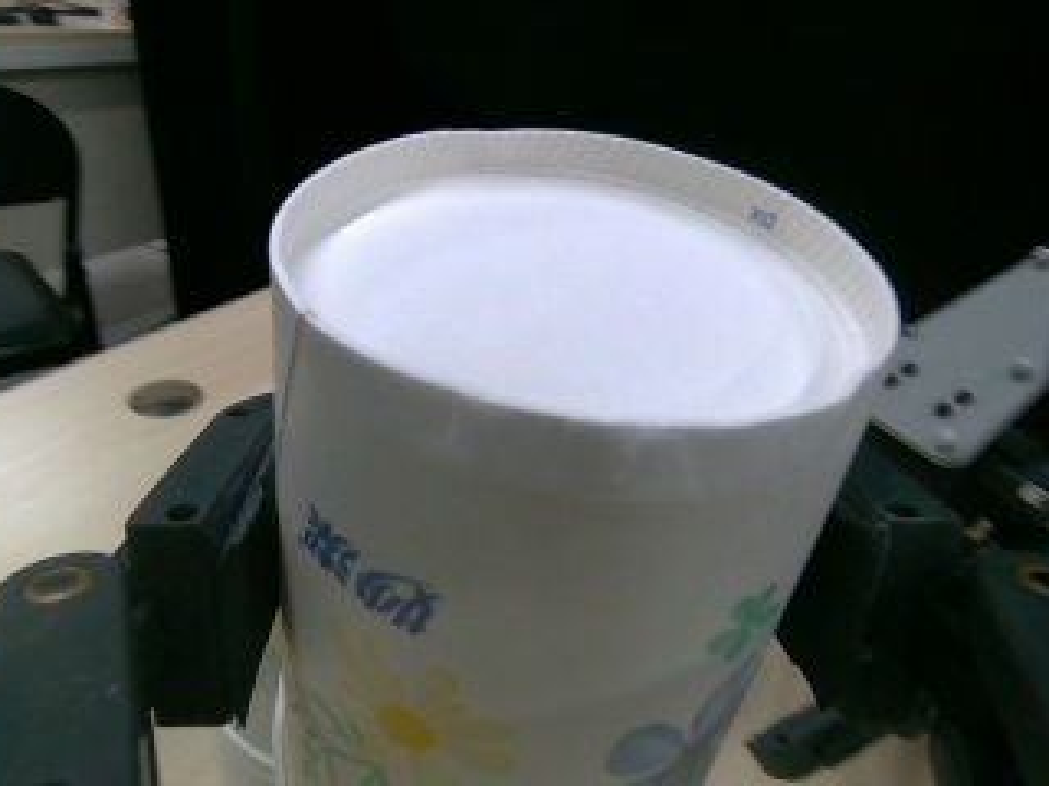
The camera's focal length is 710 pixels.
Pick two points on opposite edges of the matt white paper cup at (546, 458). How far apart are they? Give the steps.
Actual span: about 5.0 cm
Endpoints: (277, 458), (847, 458)
Span in the image = 847 - 277 = 570 px
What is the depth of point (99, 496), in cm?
40.0
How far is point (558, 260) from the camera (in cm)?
7.5
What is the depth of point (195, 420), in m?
0.47
